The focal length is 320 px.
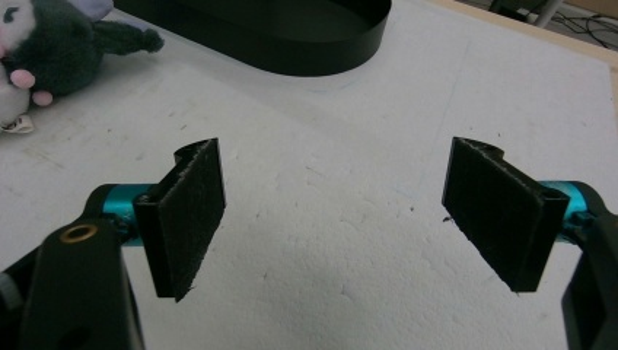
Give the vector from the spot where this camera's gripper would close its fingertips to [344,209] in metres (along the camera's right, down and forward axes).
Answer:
(0.011, 0.013, 0.064)

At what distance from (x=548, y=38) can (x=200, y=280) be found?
1.360 ft

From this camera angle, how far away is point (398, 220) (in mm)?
175

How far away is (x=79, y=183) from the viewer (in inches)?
6.77

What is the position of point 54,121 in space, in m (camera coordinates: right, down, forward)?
(-0.158, -0.033, 0.196)

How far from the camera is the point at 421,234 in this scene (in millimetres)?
172

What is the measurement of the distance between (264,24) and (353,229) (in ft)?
0.69

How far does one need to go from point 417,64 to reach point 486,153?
19.7 cm

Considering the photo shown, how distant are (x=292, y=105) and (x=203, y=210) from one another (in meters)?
0.14

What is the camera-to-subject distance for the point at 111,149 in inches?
7.36

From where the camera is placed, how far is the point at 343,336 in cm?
13.8

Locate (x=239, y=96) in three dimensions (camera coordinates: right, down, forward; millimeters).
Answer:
(-48, -55, 223)

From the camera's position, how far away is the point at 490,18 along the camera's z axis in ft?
1.18

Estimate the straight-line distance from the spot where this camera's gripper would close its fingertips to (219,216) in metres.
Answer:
0.04

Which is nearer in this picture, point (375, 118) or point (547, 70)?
point (375, 118)

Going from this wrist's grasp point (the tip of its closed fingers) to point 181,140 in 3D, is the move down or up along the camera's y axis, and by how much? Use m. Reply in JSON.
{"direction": "up", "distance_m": 0.027}

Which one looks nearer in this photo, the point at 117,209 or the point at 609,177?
the point at 117,209

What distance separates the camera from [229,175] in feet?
0.60

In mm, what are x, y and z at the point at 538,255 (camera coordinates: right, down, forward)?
(56, 20, 76)

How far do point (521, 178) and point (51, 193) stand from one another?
21.0cm

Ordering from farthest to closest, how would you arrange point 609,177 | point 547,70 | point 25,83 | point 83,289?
point 547,70
point 609,177
point 25,83
point 83,289

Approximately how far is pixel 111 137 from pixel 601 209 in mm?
226

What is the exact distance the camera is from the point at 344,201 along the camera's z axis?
17.9 cm

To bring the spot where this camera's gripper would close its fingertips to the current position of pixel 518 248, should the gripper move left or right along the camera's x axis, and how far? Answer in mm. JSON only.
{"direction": "right", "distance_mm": 44}

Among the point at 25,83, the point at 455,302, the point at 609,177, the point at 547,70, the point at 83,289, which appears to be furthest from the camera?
the point at 547,70

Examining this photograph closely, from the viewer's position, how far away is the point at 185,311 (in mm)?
139

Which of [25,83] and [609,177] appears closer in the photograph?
[25,83]
